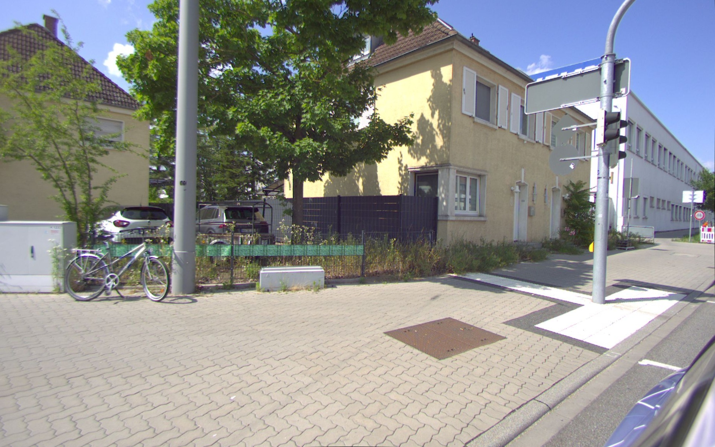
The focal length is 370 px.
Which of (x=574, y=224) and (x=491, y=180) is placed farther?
(x=574, y=224)

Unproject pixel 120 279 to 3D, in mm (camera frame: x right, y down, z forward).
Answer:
(-3499, 874, 5568)

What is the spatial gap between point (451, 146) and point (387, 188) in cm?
263

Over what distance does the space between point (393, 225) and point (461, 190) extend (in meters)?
2.97

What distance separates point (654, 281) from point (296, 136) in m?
9.03

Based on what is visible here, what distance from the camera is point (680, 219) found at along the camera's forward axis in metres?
42.5

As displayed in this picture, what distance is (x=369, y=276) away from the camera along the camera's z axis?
739 cm

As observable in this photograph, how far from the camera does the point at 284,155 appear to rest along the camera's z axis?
9.30 m

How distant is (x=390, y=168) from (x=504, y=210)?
424 centimetres

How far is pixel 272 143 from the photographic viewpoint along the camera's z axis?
808 cm

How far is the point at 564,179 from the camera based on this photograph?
1639cm

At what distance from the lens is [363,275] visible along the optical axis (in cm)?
731

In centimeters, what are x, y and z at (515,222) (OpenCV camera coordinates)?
(593, 10, 1342)

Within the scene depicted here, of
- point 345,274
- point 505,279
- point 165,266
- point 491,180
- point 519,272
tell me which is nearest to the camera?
point 165,266

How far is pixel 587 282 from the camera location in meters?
7.99

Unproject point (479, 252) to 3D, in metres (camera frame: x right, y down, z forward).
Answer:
(3.06, 0.78, 8.96)

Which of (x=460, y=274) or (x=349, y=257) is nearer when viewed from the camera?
(x=349, y=257)

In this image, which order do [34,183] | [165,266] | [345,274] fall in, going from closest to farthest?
[165,266] < [345,274] < [34,183]

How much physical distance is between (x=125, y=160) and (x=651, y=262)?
880 inches

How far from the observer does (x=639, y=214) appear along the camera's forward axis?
93.8 ft

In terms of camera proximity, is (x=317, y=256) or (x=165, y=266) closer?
(x=165, y=266)

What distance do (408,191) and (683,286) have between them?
6869 millimetres

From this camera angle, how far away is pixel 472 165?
36.8 ft
